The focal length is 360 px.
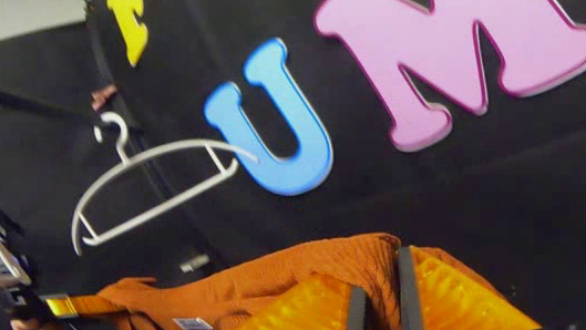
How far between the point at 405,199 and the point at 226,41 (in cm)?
48.3

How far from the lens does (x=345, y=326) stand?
0.319 ft

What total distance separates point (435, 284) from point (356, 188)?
52.1 cm

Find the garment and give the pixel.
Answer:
(265, 285)

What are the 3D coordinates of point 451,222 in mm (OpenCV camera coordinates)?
(252, 118, 540)

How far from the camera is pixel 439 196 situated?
528 mm

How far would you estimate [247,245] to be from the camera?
1.001 metres

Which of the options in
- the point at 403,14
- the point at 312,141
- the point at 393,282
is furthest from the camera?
the point at 312,141

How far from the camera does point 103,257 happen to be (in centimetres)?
105.2

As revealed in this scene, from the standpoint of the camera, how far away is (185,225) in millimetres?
1161

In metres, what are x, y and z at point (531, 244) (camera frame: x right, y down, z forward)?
(0.365, 0.170, 0.470)

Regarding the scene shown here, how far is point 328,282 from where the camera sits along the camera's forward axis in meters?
0.125

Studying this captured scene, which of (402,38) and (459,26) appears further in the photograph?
(402,38)

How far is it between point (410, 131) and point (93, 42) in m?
1.254

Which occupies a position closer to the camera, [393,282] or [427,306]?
[427,306]

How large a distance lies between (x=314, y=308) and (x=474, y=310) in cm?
5.0

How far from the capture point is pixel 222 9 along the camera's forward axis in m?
0.641

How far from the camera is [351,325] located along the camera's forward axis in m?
0.097
